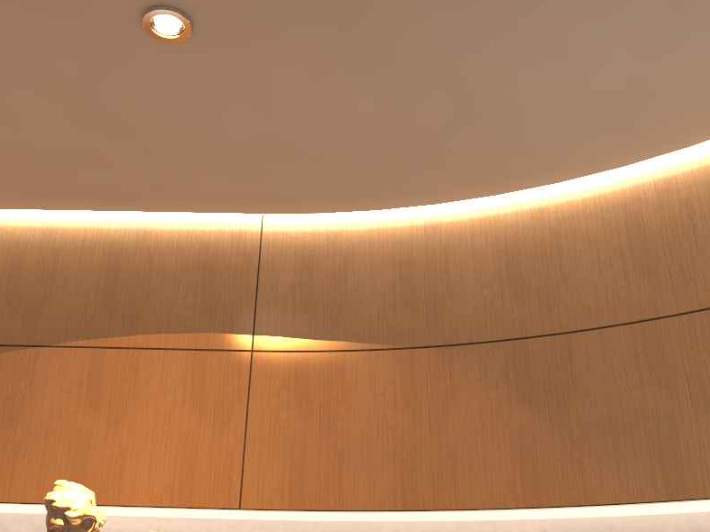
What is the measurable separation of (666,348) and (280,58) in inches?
77.4

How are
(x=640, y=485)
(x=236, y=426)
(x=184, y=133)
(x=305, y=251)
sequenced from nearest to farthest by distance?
(x=640, y=485) → (x=184, y=133) → (x=236, y=426) → (x=305, y=251)

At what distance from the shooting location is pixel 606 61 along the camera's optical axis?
3.01m

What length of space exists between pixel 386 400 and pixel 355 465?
0.33 m

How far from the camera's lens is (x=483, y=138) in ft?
11.4

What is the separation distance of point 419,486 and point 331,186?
1.45 meters

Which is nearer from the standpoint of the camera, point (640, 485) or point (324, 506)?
point (640, 485)

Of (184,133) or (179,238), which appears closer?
(184,133)

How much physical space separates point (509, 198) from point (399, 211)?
22.2 inches

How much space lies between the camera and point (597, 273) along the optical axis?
3.63 metres

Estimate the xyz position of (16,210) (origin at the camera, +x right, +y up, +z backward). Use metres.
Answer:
(-1.81, 0.30, -4.23)

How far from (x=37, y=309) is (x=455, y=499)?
7.33 ft

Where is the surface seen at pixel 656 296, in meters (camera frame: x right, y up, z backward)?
(1.29, -0.13, -3.45)

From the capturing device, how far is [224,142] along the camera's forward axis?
3.53 metres

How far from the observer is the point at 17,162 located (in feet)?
12.2

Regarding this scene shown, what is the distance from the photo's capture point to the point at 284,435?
12.2 feet

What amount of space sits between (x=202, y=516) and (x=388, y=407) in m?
0.97

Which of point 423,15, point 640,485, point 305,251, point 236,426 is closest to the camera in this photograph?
point 423,15

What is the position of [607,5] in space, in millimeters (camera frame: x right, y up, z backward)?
(866, 893, -2752)

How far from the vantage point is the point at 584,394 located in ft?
11.3

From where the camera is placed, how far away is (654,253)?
3530 mm

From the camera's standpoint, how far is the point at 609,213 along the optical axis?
3.72 metres

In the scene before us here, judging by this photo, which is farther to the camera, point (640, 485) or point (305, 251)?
point (305, 251)
